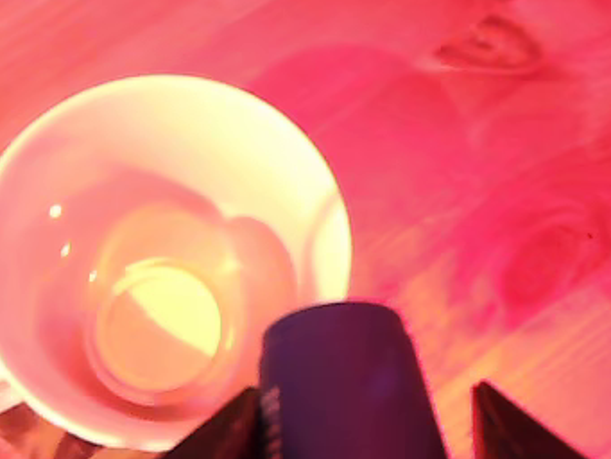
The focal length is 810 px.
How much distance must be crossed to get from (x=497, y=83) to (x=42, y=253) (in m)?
0.17

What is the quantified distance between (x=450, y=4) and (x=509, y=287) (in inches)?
4.07

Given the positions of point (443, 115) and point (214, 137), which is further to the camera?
point (443, 115)

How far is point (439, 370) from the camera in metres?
0.26

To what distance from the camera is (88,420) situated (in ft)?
0.56

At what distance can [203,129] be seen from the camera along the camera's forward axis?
198 millimetres

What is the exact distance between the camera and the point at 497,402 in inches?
4.80

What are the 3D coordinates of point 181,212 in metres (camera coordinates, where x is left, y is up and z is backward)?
(0.038, 0.005, -0.252)

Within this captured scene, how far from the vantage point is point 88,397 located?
18.5 centimetres

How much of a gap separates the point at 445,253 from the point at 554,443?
6.36 inches

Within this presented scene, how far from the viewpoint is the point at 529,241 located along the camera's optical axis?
0.887ft

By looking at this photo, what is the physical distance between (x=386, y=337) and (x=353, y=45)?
18.1 centimetres

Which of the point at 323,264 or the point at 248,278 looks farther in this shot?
the point at 248,278

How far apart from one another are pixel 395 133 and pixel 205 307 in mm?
103

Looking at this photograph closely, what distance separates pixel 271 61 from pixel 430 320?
10.2cm

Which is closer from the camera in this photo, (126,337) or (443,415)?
(126,337)

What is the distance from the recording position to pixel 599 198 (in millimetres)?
277

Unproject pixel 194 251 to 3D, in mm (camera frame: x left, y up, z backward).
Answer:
(34, -7, -251)

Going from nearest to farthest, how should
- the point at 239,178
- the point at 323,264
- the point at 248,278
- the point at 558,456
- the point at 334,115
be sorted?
the point at 558,456
the point at 323,264
the point at 239,178
the point at 248,278
the point at 334,115

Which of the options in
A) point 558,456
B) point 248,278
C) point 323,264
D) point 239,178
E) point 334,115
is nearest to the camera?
point 558,456

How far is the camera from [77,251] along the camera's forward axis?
0.23 m

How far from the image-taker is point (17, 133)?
0.26m

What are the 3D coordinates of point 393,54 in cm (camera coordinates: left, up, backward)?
(-3.1, 6.1, -28.2)
